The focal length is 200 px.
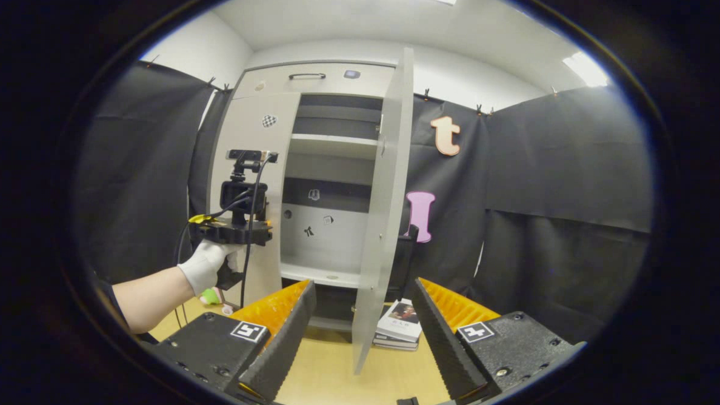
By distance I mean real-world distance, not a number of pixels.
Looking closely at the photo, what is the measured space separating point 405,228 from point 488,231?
0.572m

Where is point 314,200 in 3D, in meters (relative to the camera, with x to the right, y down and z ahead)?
(-0.207, -0.012, 0.865)

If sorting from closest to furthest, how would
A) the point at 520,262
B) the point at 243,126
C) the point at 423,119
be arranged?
the point at 243,126
the point at 520,262
the point at 423,119

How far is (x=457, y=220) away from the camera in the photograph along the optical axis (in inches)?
42.58

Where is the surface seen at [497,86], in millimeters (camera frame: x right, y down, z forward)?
(1231, -1210, 1112)

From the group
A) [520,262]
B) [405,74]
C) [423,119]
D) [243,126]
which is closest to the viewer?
[405,74]

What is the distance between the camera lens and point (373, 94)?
0.482m

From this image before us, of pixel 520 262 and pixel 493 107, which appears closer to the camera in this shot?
pixel 520 262

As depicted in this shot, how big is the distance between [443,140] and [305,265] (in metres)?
1.086

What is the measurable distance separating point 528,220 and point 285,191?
4.163ft

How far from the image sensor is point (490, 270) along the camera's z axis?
960mm

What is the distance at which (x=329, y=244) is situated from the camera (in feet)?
2.904

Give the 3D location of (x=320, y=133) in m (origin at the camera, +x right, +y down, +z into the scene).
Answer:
(-0.173, -0.344, 0.790)

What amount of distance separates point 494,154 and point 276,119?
125.6 centimetres

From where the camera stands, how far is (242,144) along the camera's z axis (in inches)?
18.67

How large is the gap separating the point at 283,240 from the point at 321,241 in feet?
0.610

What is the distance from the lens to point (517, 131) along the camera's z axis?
2.681 feet

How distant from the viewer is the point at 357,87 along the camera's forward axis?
48.2 centimetres

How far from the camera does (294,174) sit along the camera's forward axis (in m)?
0.834

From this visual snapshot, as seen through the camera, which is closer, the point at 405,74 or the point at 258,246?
the point at 405,74

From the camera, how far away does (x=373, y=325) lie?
0.852 feet

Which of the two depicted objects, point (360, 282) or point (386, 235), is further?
point (360, 282)

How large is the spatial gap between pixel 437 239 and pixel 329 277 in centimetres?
74.0
